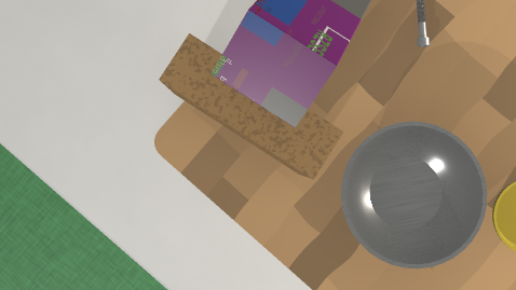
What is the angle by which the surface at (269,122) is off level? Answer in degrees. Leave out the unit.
0

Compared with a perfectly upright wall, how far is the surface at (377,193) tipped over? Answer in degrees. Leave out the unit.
90

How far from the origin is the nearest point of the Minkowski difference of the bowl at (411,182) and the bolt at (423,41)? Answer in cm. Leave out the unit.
6.3

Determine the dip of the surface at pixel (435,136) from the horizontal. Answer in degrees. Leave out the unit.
65

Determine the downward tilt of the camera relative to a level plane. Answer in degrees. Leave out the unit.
89

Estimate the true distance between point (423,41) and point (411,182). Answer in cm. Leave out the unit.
10.5

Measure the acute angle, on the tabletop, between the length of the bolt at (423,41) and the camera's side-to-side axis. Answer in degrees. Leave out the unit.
87

